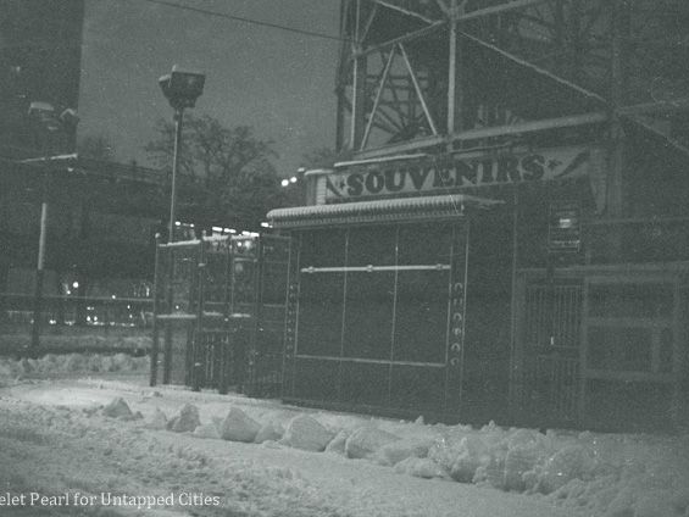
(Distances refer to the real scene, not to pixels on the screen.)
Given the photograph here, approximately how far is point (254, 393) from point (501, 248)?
18.3ft

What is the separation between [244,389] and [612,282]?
289 inches

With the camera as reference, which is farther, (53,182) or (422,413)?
(53,182)

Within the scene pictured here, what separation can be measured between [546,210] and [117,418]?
6378 mm

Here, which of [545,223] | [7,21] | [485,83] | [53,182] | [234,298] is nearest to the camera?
[545,223]

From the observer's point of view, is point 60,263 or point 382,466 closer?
point 382,466

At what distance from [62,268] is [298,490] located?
50.8 meters

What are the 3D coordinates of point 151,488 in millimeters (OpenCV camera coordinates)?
(-1572, 1875, 8605)

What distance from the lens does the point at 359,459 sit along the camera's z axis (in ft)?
37.5

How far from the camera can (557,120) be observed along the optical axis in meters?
19.8

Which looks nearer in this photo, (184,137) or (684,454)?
(684,454)

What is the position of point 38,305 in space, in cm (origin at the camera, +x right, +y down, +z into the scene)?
(-785, 120, 2704)

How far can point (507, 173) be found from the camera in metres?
17.8

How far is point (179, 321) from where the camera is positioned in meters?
19.6

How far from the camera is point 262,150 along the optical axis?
5783 centimetres

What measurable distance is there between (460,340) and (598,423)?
7.45 feet

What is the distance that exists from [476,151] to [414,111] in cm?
919

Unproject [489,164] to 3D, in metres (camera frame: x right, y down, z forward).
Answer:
(2.48, -1.61, 18.02)

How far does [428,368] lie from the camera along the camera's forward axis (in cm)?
1541

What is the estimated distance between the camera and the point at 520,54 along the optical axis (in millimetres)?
24012

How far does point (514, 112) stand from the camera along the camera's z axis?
988 inches

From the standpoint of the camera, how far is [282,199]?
56834 mm

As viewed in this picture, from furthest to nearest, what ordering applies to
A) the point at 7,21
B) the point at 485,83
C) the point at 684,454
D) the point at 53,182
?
the point at 53,182 > the point at 7,21 > the point at 485,83 > the point at 684,454
